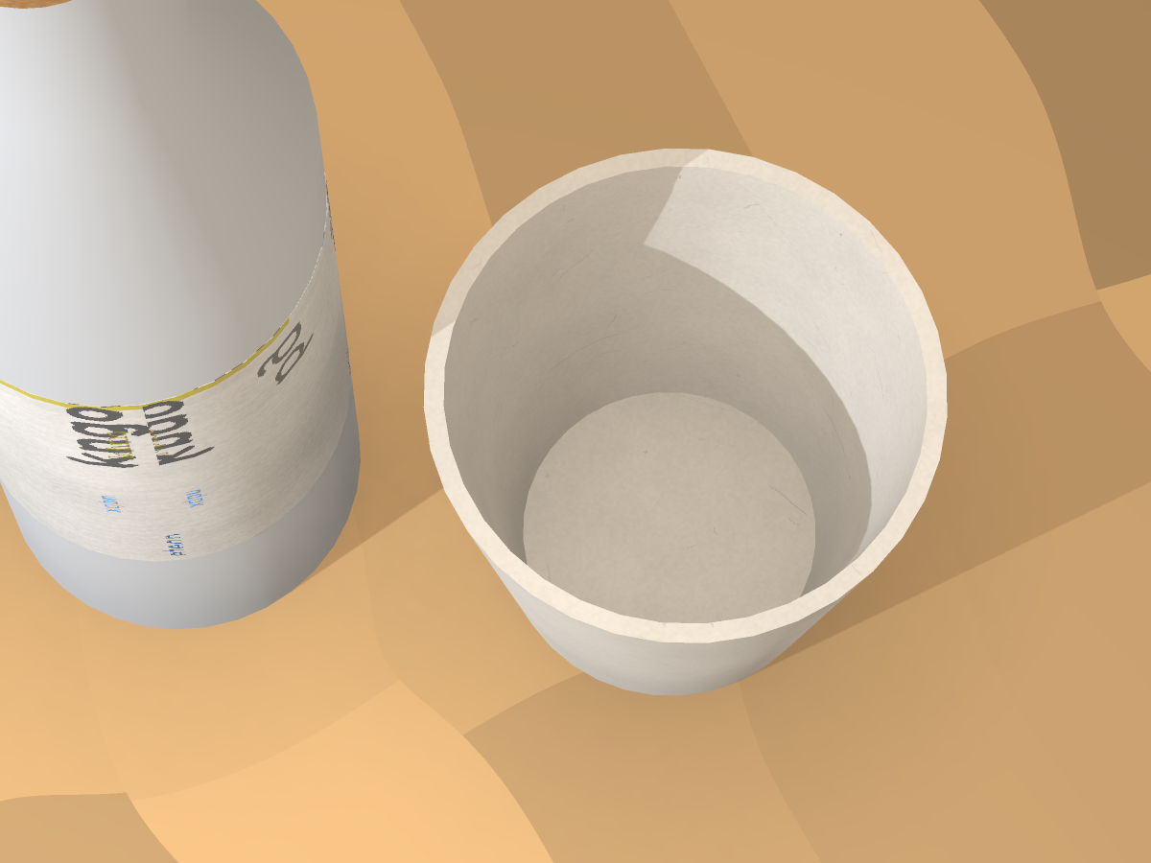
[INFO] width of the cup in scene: 7.9cm
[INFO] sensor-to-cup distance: 65.9cm
